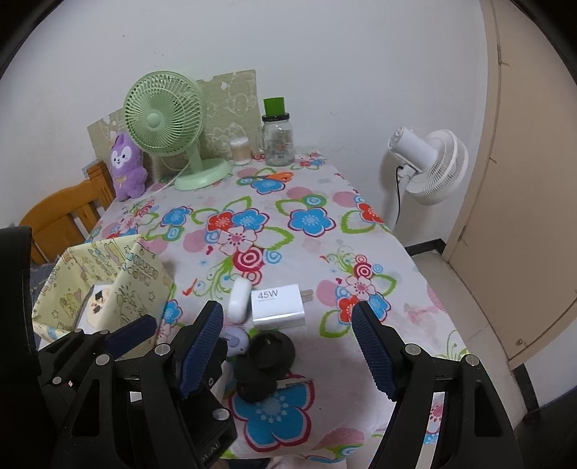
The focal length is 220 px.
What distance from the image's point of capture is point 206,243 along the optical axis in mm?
363

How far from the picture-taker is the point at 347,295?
0.264 meters

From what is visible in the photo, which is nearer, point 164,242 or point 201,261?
point 201,261

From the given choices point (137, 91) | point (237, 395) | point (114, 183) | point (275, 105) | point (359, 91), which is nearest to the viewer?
point (237, 395)

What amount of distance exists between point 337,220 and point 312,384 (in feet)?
0.887

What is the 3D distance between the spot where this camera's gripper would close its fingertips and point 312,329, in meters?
0.124

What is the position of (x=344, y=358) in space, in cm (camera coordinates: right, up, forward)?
(6.0, -11.7, 20.7)

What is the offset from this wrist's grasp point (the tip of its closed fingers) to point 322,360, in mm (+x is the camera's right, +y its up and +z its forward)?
(36, -81, 79)

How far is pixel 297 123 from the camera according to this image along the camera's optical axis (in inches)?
24.81

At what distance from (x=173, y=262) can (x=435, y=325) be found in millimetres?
395

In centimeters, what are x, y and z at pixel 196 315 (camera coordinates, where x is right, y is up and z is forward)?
(-11.6, -8.7, 26.0)

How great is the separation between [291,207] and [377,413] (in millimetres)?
360

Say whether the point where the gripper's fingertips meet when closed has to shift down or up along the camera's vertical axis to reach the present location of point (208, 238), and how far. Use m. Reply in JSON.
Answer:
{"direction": "up", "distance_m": 0.052}

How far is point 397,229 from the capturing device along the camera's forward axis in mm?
1071

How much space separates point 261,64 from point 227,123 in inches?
8.46

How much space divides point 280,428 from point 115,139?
802 mm

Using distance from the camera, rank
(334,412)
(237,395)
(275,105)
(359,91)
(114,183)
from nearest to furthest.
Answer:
(334,412) → (237,395) → (275,105) → (114,183) → (359,91)

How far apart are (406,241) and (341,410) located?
1.176m

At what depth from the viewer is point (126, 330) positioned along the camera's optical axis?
0.122 metres

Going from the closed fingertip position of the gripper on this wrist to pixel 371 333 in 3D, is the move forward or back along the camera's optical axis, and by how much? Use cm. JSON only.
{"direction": "back", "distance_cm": 4.7}

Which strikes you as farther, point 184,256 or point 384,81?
point 384,81

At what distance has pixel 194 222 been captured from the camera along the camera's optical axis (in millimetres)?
412

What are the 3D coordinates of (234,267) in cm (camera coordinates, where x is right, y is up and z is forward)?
(-7.5, -3.0, 31.5)

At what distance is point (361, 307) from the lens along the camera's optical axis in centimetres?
9.9

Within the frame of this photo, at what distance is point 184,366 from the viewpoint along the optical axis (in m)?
0.068

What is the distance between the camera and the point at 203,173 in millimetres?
547

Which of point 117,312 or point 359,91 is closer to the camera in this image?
point 117,312
